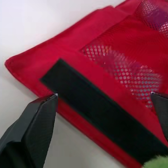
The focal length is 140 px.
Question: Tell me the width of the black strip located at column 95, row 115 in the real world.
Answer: 0.9 in

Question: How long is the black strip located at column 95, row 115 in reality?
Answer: 3.8 in

